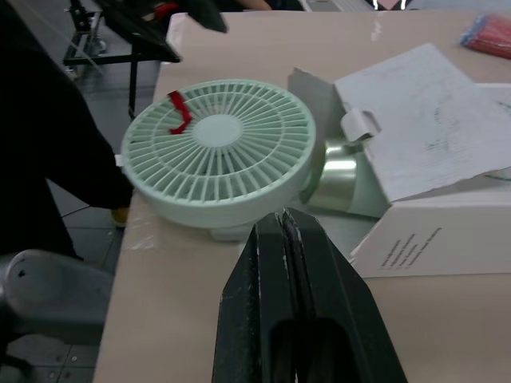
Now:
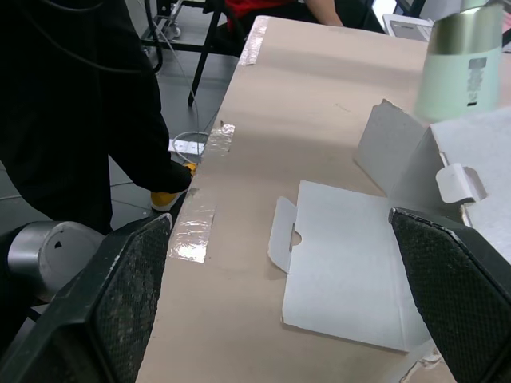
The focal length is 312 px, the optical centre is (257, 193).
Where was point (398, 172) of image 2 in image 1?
[321, 131]
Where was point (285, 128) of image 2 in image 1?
hidden
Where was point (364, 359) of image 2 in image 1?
hidden
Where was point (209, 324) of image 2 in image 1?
[175, 297]
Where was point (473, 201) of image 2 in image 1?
[371, 136]
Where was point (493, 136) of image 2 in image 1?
[382, 80]
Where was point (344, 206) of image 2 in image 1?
hidden
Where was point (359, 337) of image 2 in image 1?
hidden
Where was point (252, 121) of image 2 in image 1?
hidden
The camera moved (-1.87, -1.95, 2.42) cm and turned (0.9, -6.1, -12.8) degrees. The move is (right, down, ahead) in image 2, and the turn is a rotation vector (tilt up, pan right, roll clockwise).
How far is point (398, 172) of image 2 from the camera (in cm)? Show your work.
In image 1: (321, 131)
Lens distortion: small
Without the rotation = (321, 131) rotated by (-0.9, 6.1, 12.8) degrees = (368, 154)
Parallax in x = 368 − 398 = -30 px
Pixels from centre = 368 − 257 = 111 px
Depth = (focal length × move right − pixels from centre × move ahead) ÷ parallax = (312 × (-1.87) − 111 × 2.42) ÷ (-30) = (-583.44 − 268.62) ÷ (-30) = -852.06 ÷ (-30) = 28.4 cm
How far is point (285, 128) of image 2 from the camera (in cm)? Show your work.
In image 1: hidden, so can't triangulate
Estimated depth ≈ 36.0 cm
